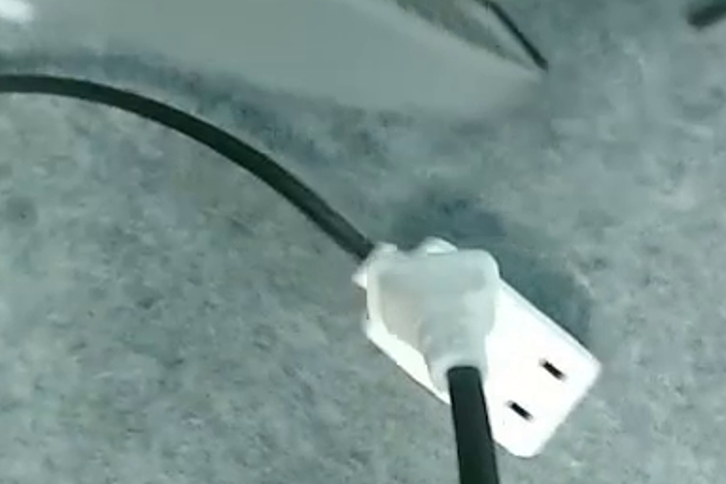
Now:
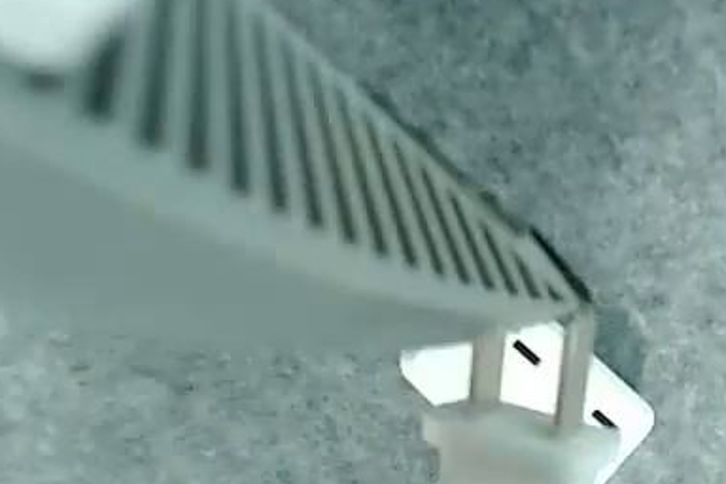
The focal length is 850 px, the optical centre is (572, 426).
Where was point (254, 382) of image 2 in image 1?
[236, 353]
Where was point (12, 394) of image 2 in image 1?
[18, 373]
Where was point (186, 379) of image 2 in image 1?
[175, 353]
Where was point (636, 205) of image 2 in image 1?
[576, 179]
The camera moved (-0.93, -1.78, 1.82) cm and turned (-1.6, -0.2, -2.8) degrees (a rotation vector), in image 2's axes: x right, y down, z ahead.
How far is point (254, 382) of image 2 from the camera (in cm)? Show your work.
Match in image 1: (236, 353)
Lens distortion: small
With the camera's turn undone = (236, 353) rotated by (1.6, 0.2, 2.8) degrees = (243, 313)
Disparity in y = 313 − 382 = -69 px
Pixels from centre = 313 − 426 = -113 px
Depth = (focal length × move down − pixels from centre × move ahead) / disparity = (850 × (-1.78) − (-113) × 1.82) / (-69) = (-1513 − (-205.66)) / (-69) = -1307.34 / (-69) = 18.9 cm
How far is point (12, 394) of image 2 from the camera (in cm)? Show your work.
Match in image 1: (18, 373)
Lens distortion: small
With the camera's turn undone = (18, 373) rotated by (1.6, 0.2, 2.8) degrees = (25, 322)
Disparity in y = 322 − 394 = -72 px
Pixels from centre = 322 − 426 = -104 px
Depth = (focal length × move down − pixels from centre × move ahead) / disparity = (850 × (-1.78) − (-104) × 1.82) / (-72) = (-1513 − (-189.28)) / (-72) = -1323.72 / (-72) = 18.4 cm
